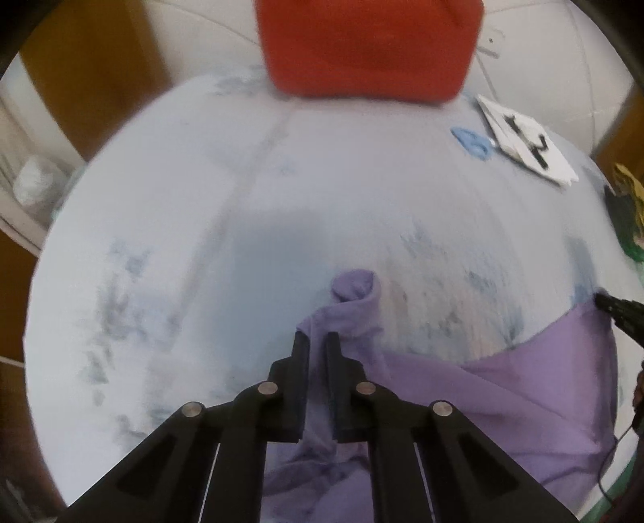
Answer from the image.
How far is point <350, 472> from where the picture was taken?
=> 12.9 cm.
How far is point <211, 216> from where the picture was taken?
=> 22.2 cm.
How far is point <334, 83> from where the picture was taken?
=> 26.1 cm.
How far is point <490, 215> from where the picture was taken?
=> 22.1 cm.
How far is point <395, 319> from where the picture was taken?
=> 18.3 cm.
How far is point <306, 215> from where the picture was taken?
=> 21.9 cm.
